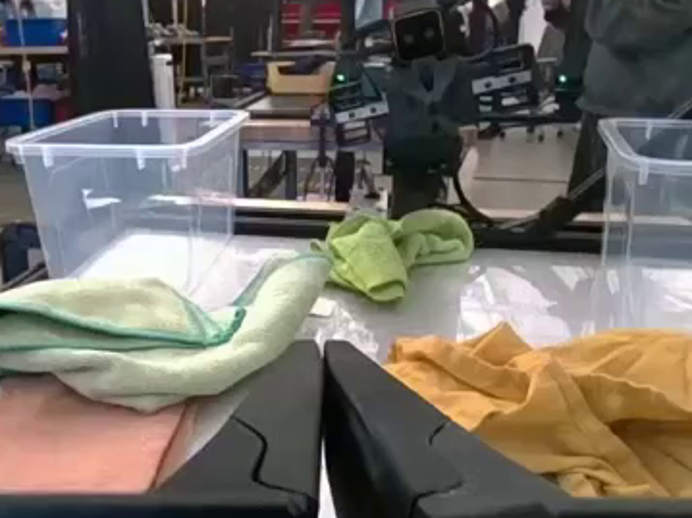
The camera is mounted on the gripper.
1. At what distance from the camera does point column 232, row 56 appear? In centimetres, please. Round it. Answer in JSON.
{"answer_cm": 488}
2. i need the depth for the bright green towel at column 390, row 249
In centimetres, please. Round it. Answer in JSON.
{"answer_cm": 63}
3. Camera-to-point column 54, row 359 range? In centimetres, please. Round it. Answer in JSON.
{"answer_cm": 38}
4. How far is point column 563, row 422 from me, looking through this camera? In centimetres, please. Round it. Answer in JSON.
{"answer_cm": 37}
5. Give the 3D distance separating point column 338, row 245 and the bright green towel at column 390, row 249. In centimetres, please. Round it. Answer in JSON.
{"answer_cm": 5}
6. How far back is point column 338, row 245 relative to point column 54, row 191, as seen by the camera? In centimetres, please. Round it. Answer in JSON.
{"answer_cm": 10}
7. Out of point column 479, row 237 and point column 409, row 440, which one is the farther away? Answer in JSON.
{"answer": "point column 479, row 237"}
